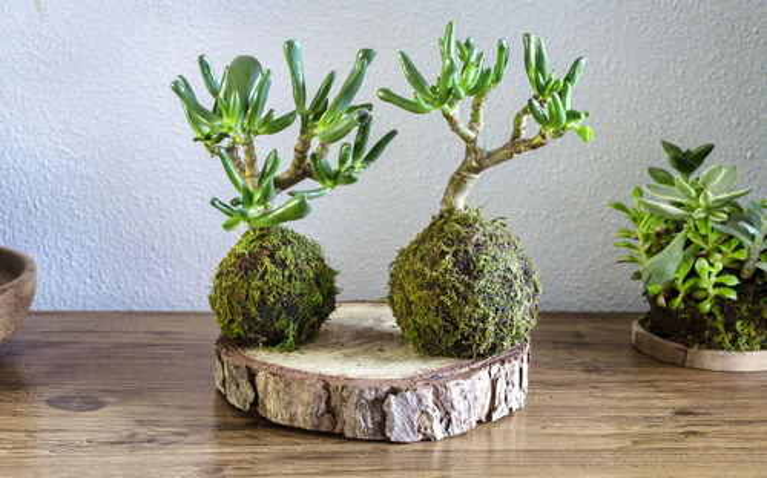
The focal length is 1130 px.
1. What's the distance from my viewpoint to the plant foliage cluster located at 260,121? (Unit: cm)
79.1cm
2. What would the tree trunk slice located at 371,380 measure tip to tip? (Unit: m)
0.207m
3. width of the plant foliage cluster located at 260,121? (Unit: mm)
137mm
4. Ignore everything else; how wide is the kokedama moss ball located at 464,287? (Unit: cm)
10.5cm
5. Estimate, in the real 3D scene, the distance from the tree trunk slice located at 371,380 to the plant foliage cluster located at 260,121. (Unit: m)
0.197m
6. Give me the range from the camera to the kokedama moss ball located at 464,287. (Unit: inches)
30.5in
